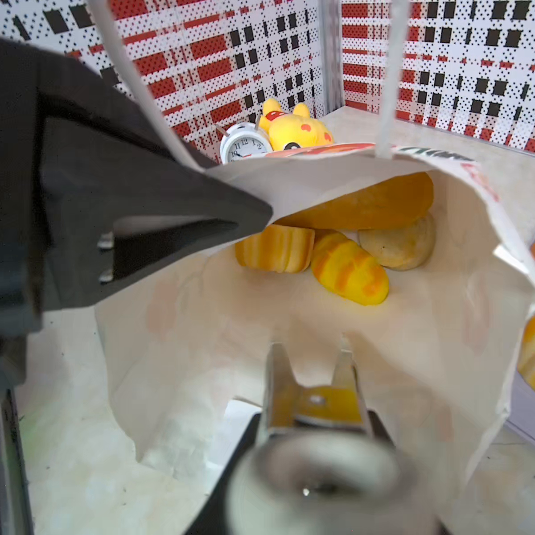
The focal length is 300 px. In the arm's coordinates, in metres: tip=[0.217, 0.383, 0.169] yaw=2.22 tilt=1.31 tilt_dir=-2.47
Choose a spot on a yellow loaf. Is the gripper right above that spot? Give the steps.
Yellow loaf: pixel (277, 249)
Spot straight below the gripper: (329, 531)
Gap right in the image ≈ -0.034 m
Gap up in the image ≈ 0.188 m
Image right, in the arm's axes = (cos(yaw), sin(yaw)) = (cos(2.22), sin(2.22)) = (-0.605, 0.797)
Image up, in the arm's axes = (-sin(yaw), cos(yaw)) = (-0.797, -0.605)
Move = gap right × image right + gap up × image up = -0.034 × (-0.605, 0.797) + 0.188 × (-0.797, -0.605) = (-0.129, -0.141) m
Target = tip + move = (0.217, 0.383) + (-0.129, -0.141) = (0.088, 0.242) m
Distance to move = √((-0.129)² + (-0.141)²) = 0.191 m
Lined up (within 0.02 m)? 0.191 ≥ 0.02, so no
